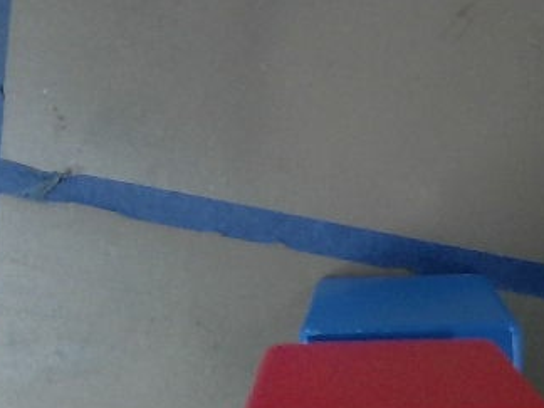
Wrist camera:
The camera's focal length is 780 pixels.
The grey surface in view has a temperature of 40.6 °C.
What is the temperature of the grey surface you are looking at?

The grey surface is at 40.6 °C.

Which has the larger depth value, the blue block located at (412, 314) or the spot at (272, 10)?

spot at (272, 10)

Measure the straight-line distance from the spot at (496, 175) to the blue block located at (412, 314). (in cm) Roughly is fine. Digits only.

6

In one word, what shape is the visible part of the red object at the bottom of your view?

Trapezoid

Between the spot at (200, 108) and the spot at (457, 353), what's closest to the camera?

spot at (457, 353)

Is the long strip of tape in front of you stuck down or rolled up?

Stuck down

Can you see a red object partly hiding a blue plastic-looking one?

Yes, it does.

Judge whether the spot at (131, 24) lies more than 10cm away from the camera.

Yes.

